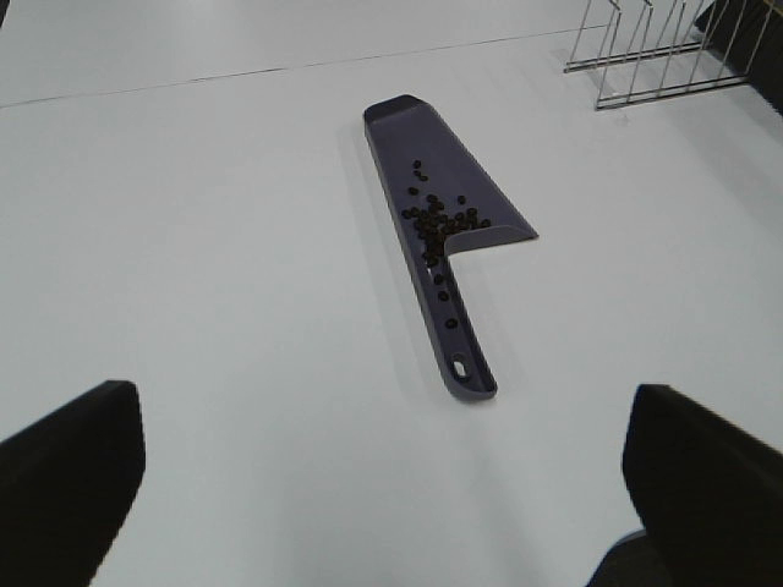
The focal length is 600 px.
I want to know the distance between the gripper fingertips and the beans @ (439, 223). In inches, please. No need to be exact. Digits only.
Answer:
15
